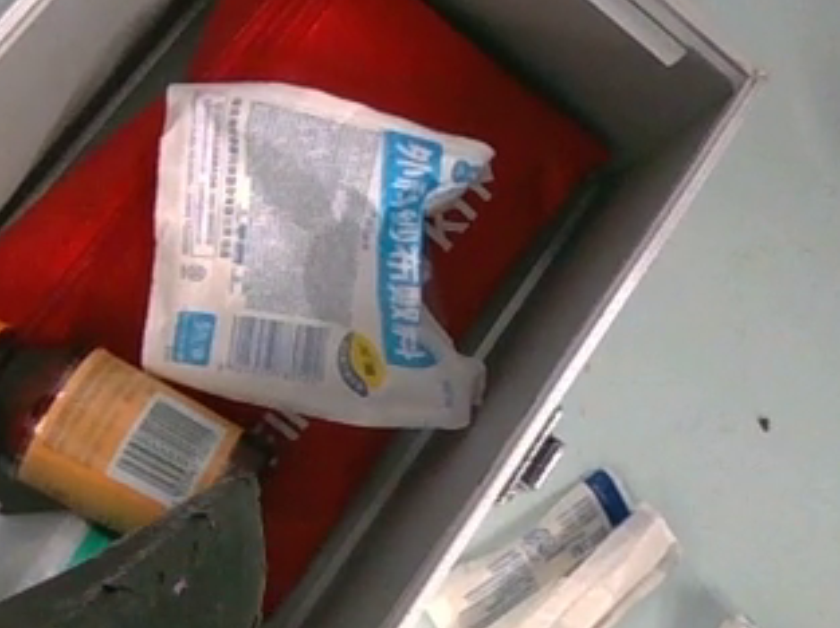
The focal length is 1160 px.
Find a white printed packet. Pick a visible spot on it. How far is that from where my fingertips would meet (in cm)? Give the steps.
Where the fingertips would meet: at (554, 504), depth ≈ 14.9 cm
White printed packet: at (309, 248), depth ≈ 33.0 cm
Forward = object depth − fingertip depth = 33.0 − 14.9 = 18.1 cm
Right of the fingertips ≈ -7.2 cm
Down from the fingertips ≈ -5.0 cm
Distance = √(forward² + right² + down²) = √(18.1² + (-7.2)² + (-5.0)²) = 20.1 cm
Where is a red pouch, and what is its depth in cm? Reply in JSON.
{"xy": [344, 44], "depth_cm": 34.8}
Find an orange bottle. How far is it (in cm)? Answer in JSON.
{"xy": [79, 420], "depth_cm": 31.3}
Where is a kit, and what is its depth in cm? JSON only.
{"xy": [640, 234], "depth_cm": 31.3}
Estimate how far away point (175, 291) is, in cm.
33.1
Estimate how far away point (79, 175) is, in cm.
34.0
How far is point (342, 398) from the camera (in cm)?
33.7
